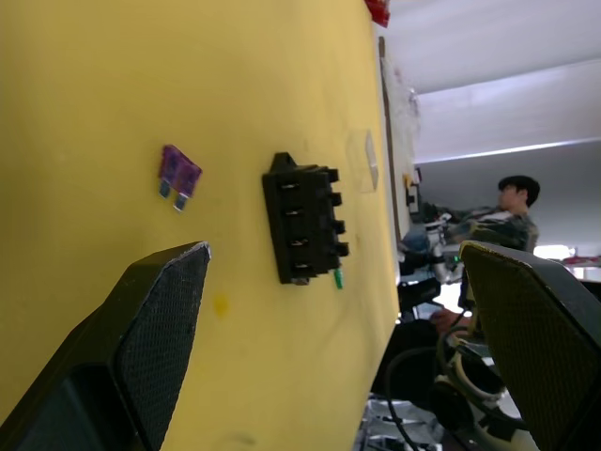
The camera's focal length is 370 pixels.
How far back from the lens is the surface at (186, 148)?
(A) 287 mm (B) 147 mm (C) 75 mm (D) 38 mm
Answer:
(B) 147 mm
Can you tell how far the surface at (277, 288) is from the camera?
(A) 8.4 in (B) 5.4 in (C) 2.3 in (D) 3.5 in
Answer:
(A) 8.4 in
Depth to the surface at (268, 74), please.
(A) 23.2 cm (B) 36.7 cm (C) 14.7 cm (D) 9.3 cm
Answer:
(A) 23.2 cm
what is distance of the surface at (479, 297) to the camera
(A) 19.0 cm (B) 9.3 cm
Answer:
(B) 9.3 cm
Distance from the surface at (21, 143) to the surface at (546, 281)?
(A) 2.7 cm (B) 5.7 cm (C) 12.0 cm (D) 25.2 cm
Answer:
(C) 12.0 cm
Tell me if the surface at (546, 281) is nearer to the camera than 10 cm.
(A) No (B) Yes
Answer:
(B) Yes
